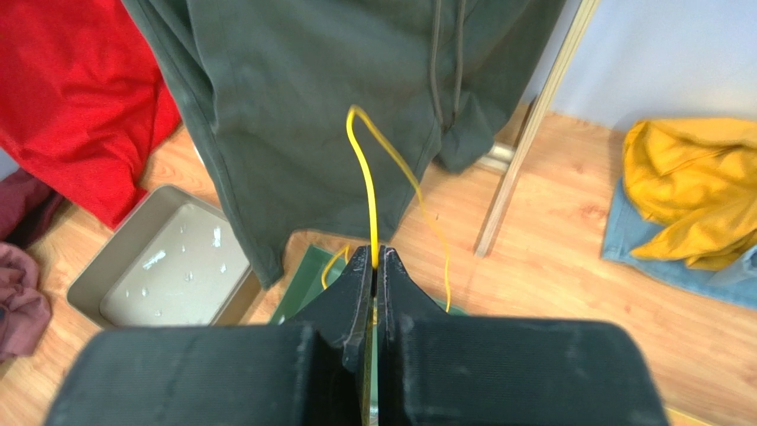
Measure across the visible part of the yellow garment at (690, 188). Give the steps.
Actual size ≈ 17.7 cm
Edges: (690, 119), (690, 267)
Size in pixels = 267 − 119 = 148 px
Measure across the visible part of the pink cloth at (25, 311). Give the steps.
Actual size ≈ 13.1 cm
Edges: (25, 253), (25, 355)
Size in pixels = 355 − 253 = 102 px
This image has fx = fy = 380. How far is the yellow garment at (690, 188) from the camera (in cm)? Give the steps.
Distance from the camera = focal length × actual size ÷ size in pixels = 380 × 17.7 ÷ 148 = 45.4 cm
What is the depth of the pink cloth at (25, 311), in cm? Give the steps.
Distance from the camera = focal length × actual size ÷ size in pixels = 380 × 13.1 ÷ 102 = 48.8 cm
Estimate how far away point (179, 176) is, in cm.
58.2
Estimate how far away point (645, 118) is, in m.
0.520
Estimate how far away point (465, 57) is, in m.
0.383
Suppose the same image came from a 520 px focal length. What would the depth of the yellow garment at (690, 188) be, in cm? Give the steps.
Distance from the camera = focal length × actual size ÷ size in pixels = 520 × 17.7 ÷ 148 = 62.2 cm
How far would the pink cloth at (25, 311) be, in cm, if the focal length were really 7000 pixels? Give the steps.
Distance from the camera = focal length × actual size ÷ size in pixels = 7000 × 13.1 ÷ 102 = 899.0 cm
